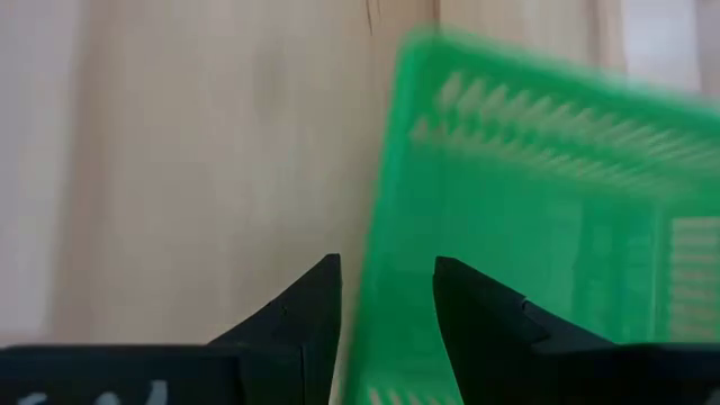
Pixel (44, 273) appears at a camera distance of 126 millimetres.
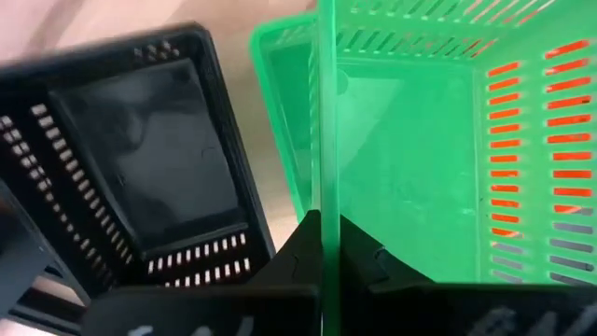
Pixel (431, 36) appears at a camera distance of 182 millimetres.
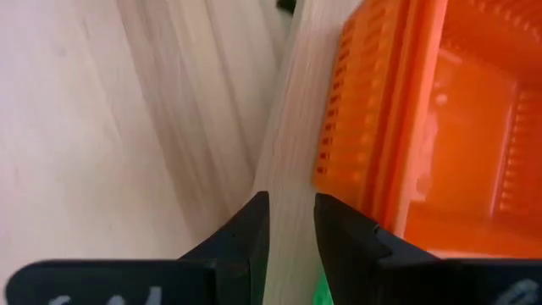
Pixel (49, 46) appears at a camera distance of 142 millimetres.
